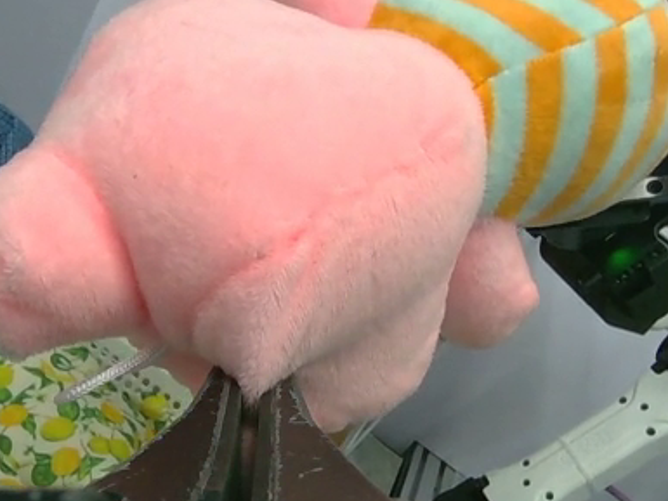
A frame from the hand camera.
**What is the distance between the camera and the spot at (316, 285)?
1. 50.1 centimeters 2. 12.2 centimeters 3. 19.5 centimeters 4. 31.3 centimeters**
2

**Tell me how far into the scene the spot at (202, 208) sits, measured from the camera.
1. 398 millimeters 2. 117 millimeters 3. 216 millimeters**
2

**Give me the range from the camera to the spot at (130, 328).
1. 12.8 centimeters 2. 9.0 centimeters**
1

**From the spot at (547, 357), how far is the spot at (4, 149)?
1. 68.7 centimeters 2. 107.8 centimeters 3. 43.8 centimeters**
1

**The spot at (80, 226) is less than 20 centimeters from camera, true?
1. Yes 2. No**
1

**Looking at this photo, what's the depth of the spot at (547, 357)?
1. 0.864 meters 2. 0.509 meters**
1

